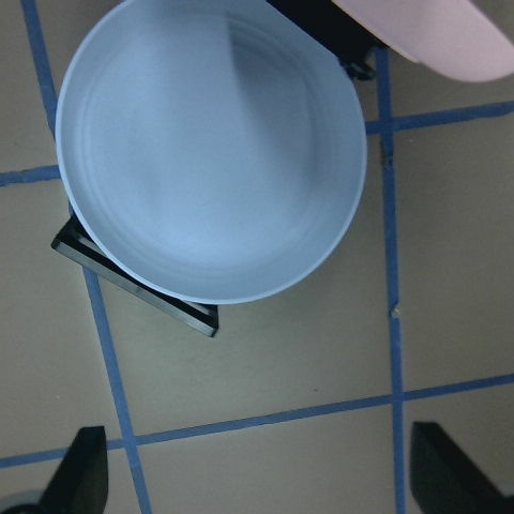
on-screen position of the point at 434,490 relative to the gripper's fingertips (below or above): Below
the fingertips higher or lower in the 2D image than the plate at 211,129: Lower
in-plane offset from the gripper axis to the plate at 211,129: Left by 0.7 inches; up by 5.0 inches
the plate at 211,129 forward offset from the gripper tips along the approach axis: 8.1 inches
